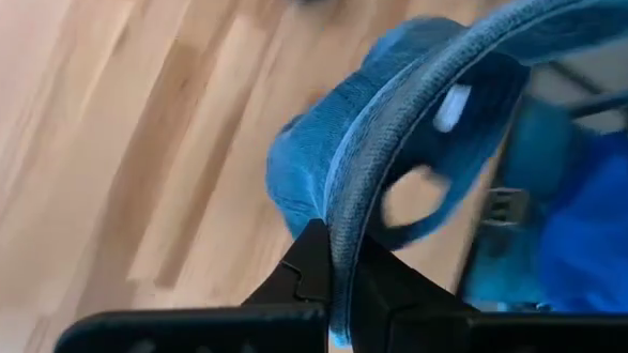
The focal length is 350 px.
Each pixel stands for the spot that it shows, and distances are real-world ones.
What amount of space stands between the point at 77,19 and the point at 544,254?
0.82m

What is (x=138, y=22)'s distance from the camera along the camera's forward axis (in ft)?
1.10

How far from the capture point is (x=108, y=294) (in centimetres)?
32.7

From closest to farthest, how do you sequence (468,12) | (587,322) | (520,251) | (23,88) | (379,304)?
(587,322) → (379,304) → (23,88) → (468,12) → (520,251)

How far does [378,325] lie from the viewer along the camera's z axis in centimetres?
6.6

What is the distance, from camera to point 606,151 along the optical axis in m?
0.69

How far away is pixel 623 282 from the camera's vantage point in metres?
0.59

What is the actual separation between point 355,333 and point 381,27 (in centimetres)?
41.4

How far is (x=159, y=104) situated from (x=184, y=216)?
0.11 metres

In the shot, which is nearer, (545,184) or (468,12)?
(468,12)

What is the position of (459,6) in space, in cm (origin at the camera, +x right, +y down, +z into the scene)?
(19.5, -22.8, 46.6)

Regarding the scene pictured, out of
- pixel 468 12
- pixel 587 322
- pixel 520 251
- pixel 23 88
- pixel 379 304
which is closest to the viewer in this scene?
pixel 587 322

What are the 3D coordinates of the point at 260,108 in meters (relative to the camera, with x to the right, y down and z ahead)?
(-0.058, -0.073, 0.374)

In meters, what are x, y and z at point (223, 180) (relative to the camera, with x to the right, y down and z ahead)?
(-0.095, 0.004, 0.362)

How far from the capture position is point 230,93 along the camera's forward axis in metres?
0.36

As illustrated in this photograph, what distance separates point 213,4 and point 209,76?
7.5 centimetres

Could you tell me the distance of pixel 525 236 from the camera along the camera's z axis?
685mm

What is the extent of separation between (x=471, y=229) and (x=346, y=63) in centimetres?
27.3

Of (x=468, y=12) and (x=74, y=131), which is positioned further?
(x=468, y=12)

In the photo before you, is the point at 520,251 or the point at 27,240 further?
the point at 520,251

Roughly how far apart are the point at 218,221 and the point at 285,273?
306 mm

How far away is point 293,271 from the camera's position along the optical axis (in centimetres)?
7.2

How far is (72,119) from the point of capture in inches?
12.49
